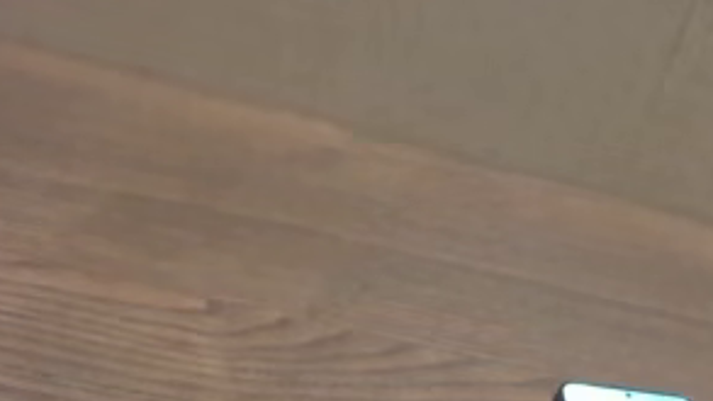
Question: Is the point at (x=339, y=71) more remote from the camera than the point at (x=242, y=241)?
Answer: Yes

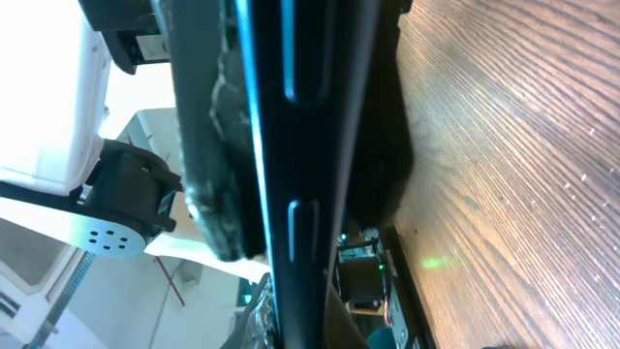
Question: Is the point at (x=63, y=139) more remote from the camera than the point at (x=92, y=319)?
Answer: No

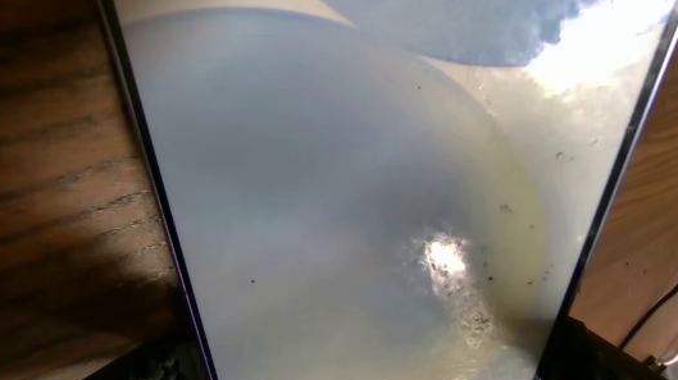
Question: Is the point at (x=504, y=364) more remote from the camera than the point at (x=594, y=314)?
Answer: No

